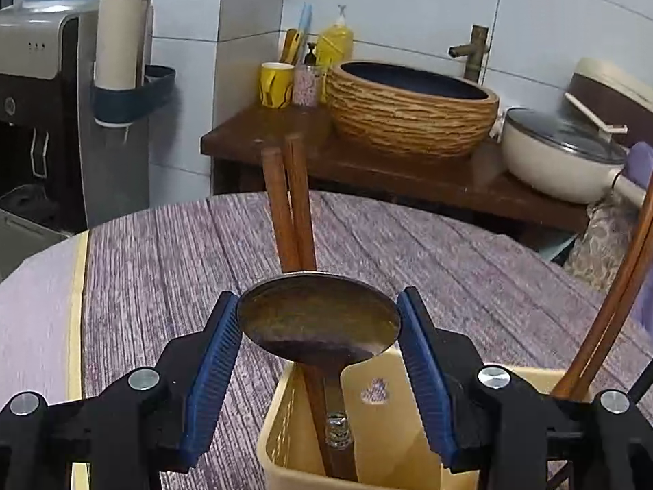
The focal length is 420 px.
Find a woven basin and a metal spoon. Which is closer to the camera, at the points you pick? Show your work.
Woven basin: at (403, 109), depth ≈ 73.5 cm
Metal spoon: at (330, 323), depth ≈ 11.0 cm
Depths: 11.0 < 73.5
Closer to the camera: metal spoon
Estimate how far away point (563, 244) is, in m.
0.745
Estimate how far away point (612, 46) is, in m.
0.940
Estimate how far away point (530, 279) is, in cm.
49.6
